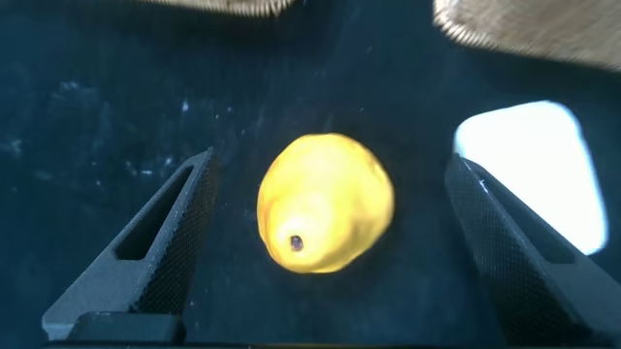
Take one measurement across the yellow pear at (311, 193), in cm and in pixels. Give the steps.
Actual size ≈ 6.1 cm
Edge pixels: (278, 155), (363, 253)
Apparent size = sqrt((363 - 278)^2 + (253 - 155)^2) = 130 px
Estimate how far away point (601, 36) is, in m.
0.158
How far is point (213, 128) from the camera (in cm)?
20.1
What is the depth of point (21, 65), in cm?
21.5
